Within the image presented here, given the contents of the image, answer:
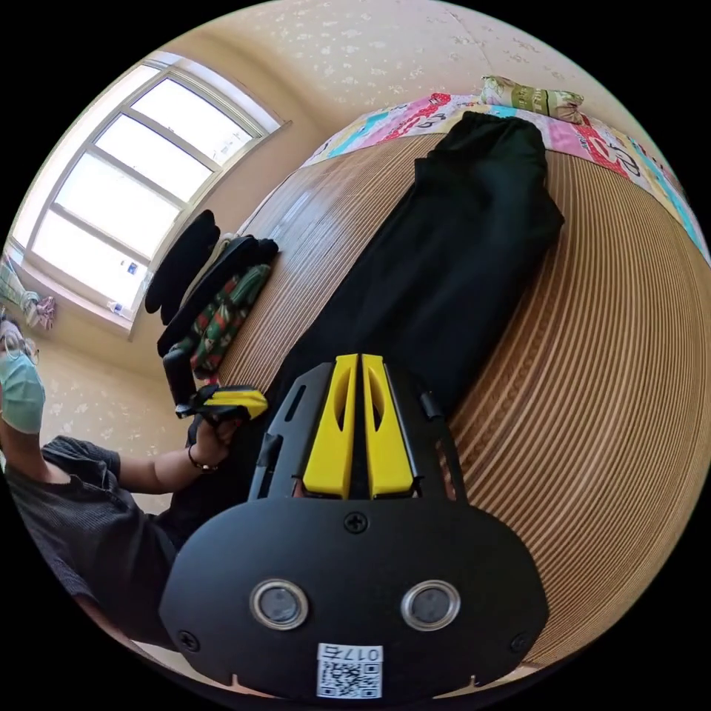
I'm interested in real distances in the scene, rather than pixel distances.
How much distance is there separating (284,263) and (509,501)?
1.651 feet

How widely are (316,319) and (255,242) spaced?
298 millimetres

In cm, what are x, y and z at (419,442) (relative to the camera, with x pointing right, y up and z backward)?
(2.3, -2.9, -7.1)

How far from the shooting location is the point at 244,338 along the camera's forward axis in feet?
1.232

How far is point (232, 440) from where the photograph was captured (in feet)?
0.943

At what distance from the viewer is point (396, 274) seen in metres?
0.224

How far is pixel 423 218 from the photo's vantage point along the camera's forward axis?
23.0cm

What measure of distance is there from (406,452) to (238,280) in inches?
19.01

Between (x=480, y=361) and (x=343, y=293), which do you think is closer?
(x=480, y=361)

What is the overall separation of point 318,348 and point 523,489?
254 mm

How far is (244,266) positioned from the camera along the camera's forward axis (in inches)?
15.69

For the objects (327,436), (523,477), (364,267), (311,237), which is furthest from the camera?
(311,237)

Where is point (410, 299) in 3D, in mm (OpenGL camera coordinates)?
(55, 66, -204)

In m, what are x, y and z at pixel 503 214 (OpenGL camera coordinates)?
(0.166, 0.167, -0.162)

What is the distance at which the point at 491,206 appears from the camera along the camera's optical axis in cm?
17.6

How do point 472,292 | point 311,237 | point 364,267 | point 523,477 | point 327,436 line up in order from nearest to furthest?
point 327,436 → point 523,477 → point 472,292 → point 364,267 → point 311,237

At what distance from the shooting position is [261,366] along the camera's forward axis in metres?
0.316

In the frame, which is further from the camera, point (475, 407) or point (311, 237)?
point (311, 237)

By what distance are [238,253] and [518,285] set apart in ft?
1.626

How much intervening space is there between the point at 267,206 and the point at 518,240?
939 mm

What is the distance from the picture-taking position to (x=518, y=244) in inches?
5.80

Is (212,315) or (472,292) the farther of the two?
(212,315)

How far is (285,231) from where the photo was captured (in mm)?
461
